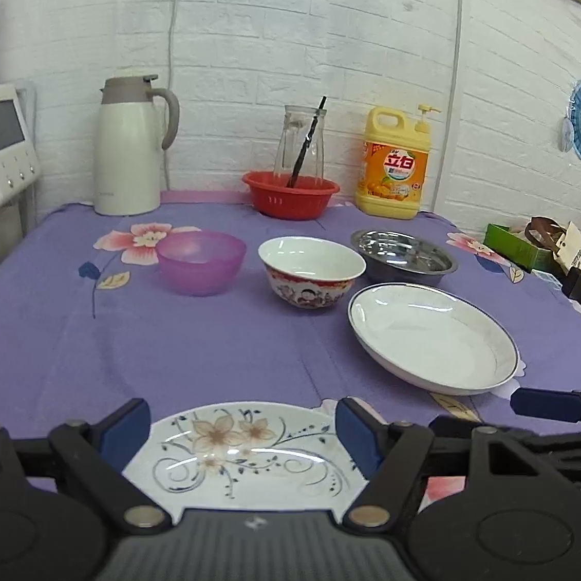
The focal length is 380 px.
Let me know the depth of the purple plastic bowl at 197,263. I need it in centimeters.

I'd estimate 37.7cm.

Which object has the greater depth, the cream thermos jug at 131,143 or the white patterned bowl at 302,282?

I think the cream thermos jug.

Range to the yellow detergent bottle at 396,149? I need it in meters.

Around 0.708m.

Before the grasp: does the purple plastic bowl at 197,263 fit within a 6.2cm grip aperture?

Nope.

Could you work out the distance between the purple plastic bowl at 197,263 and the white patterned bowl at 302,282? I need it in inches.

About 4.2in, straight-line.

